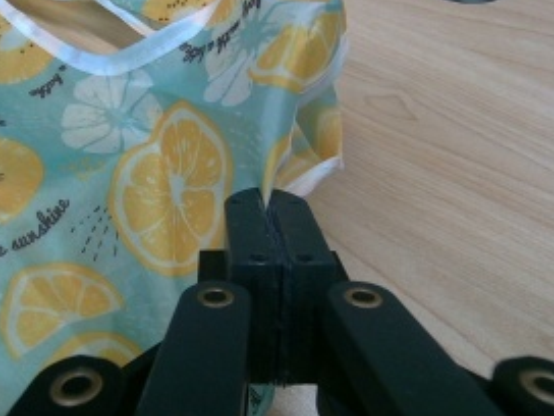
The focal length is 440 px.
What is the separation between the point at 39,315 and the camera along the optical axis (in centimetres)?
10.7

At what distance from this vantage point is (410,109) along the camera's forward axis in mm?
184

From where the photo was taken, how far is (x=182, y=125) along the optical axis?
136 millimetres

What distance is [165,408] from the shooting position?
0.049m

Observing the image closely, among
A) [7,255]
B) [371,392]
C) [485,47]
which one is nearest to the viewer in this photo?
[371,392]

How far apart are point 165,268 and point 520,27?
0.193 meters

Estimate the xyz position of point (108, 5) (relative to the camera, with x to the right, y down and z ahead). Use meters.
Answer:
(-0.075, -0.090, 0.187)

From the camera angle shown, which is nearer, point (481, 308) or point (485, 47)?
point (481, 308)

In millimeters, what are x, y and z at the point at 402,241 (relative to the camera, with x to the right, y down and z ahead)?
(42, 11, 156)

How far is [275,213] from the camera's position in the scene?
3.73 inches

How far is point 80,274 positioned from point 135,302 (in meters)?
0.019

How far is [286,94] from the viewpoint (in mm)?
115

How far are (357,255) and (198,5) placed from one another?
11.5 cm

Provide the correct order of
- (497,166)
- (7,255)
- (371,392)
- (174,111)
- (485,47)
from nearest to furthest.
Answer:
(371,392)
(7,255)
(174,111)
(497,166)
(485,47)

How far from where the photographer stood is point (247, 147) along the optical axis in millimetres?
117

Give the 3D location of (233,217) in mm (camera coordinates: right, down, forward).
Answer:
(-9, 2, 91)

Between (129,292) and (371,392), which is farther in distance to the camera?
(129,292)

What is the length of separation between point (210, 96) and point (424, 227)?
8.5 cm

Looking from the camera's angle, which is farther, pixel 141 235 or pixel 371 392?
pixel 141 235

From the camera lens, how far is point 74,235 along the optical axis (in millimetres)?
126

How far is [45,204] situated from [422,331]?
0.115 metres

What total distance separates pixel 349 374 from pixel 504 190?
0.430ft

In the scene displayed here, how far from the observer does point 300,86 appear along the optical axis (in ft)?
0.391
